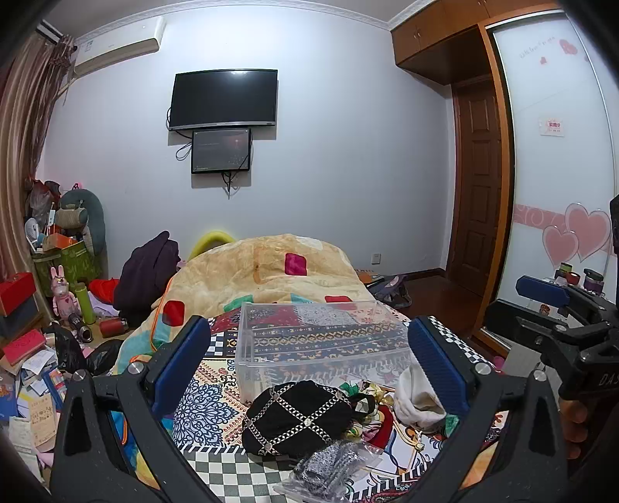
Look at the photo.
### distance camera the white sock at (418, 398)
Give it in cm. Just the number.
23.3

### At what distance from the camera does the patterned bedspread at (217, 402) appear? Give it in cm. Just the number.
25.4

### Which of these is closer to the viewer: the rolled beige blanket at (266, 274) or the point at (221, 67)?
rolled beige blanket at (266, 274)

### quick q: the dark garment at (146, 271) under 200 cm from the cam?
yes

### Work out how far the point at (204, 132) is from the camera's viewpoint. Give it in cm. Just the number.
130.3

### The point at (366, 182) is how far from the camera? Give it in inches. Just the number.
71.0

